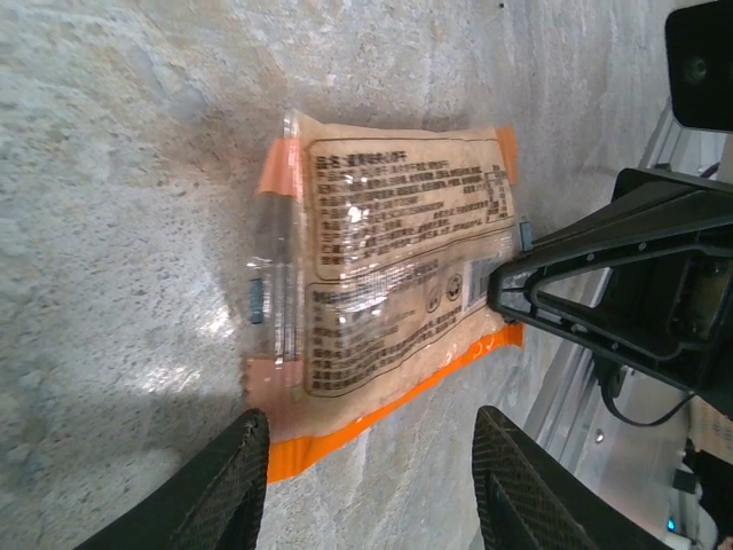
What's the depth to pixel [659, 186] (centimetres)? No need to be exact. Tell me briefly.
Pixel [659, 186] is at a depth of 16 centimetres.
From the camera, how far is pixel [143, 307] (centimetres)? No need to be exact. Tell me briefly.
Pixel [143, 307] lies at roughly 8 centimetres from the camera.
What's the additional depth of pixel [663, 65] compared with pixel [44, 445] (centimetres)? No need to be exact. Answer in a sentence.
Pixel [663, 65] sits deeper in the scene than pixel [44, 445], by 29 centimetres.
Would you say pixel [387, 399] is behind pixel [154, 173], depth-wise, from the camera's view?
yes
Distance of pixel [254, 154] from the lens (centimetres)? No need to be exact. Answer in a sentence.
As far as I can tell, pixel [254, 154] is 9 centimetres from the camera.
